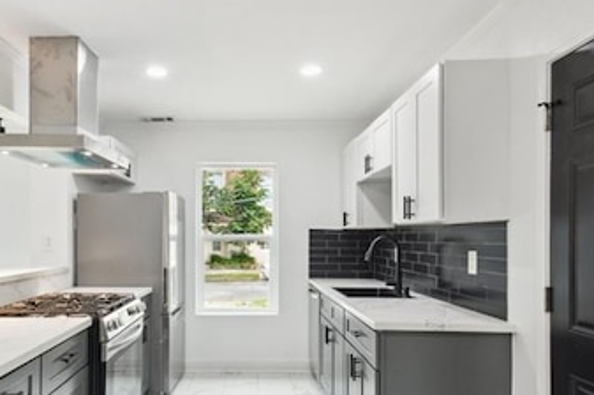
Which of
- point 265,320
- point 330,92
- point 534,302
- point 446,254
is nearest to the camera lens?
point 534,302

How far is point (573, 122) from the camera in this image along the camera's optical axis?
2119 mm

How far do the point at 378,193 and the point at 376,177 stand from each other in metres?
0.36

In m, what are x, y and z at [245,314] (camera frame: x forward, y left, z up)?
(5.11, 0.52, -1.18)

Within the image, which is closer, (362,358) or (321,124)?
(362,358)

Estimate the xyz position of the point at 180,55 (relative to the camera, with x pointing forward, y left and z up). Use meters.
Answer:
(3.31, 0.75, 0.90)

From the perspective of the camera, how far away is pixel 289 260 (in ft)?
17.1

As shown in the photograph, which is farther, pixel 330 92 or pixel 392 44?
pixel 330 92

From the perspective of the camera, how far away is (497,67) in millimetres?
2669

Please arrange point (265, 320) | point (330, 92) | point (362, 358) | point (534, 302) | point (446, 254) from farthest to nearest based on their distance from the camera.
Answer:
point (265, 320), point (330, 92), point (446, 254), point (362, 358), point (534, 302)

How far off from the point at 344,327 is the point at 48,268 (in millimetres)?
2258

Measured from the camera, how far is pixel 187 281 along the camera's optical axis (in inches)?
199

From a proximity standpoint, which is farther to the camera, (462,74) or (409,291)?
(409,291)

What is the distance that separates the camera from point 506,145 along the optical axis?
2.63m

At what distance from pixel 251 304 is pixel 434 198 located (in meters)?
2.95

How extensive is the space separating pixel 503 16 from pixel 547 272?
1.30m

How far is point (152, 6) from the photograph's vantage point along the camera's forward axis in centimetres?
260

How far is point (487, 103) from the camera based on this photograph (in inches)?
105

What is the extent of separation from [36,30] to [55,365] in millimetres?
1888

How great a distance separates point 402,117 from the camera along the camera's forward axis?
10.6ft

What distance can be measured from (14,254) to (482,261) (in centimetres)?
412

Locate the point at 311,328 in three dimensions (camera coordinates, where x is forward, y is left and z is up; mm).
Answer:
(4921, -119, -1257)

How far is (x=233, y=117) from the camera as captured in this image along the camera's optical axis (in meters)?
5.02
